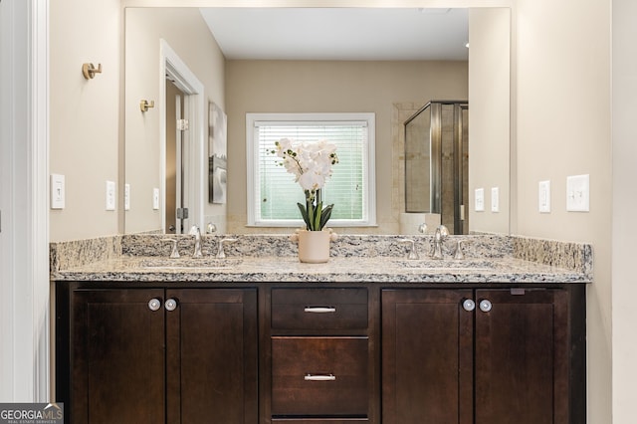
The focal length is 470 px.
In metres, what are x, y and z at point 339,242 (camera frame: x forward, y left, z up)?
(2.16, -0.10, -0.14)

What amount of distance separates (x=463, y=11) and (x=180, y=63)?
1.34 m

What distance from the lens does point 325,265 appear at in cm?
187

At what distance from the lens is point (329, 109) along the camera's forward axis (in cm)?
219

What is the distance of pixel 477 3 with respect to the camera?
2172 millimetres

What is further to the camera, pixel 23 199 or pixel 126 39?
pixel 126 39

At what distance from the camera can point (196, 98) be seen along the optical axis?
2.26 metres

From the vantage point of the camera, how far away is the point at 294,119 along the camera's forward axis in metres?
2.19

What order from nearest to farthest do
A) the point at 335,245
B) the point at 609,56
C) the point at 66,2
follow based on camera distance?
the point at 609,56 → the point at 66,2 → the point at 335,245

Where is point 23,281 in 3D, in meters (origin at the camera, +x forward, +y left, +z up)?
(1.53, 0.95, -0.22)

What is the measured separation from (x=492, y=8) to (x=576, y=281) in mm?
1307

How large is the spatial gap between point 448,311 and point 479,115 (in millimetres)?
1010

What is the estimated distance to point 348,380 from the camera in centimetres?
162

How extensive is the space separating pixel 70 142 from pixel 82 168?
0.12 m

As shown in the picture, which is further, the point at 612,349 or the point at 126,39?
the point at 126,39

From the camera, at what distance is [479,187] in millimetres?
2176

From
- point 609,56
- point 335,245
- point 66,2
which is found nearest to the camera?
point 609,56

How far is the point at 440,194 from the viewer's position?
85.4 inches

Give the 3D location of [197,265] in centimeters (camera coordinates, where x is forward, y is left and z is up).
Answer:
(192, 49, -22)

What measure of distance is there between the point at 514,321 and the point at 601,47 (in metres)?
0.92

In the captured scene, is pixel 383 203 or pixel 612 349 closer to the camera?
pixel 612 349

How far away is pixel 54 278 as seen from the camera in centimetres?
162

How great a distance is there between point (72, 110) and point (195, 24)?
76 cm
